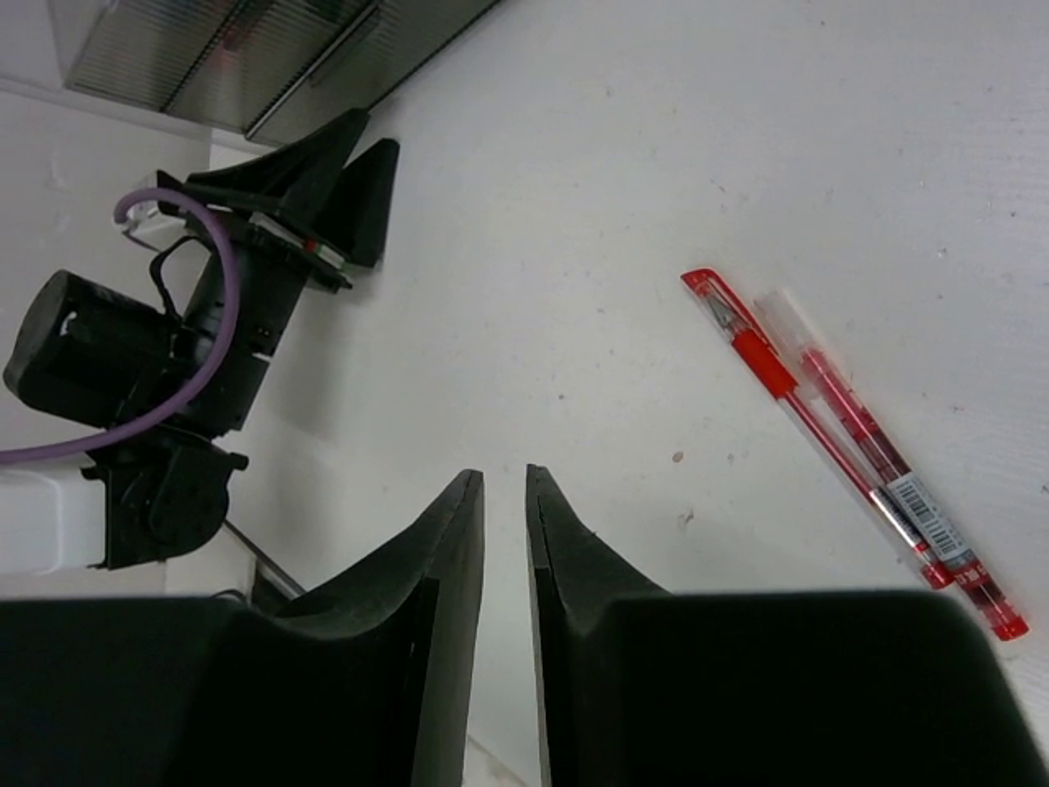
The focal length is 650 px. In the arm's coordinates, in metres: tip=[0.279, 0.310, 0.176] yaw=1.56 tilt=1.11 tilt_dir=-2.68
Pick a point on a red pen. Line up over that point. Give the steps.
Red pen: pixel (733, 318)
Spot straight below the gripper: (768, 457)
Gap right in the image ≈ -0.009 m
Gap up in the image ≈ 0.055 m
Image right, in the arm's axes = (cos(yaw), sin(yaw)) = (cos(1.56), sin(1.56)) = (0.011, 1.000)
Image up, in the arm's axes = (-sin(yaw), cos(yaw)) = (-1.000, 0.011)
Move = gap right * image right + gap up * image up = -0.009 * (0.011, 1.000) + 0.055 * (-1.000, 0.011) = (-0.055, -0.008) m
New position = tip + move = (0.279, 0.310) + (-0.055, -0.008) = (0.224, 0.302) m
Distance to move = sqrt((-0.055)^2 + (-0.008)^2) = 0.056 m
Lined up before moving (within 0.02 m)? 0.056 >= 0.02, so no
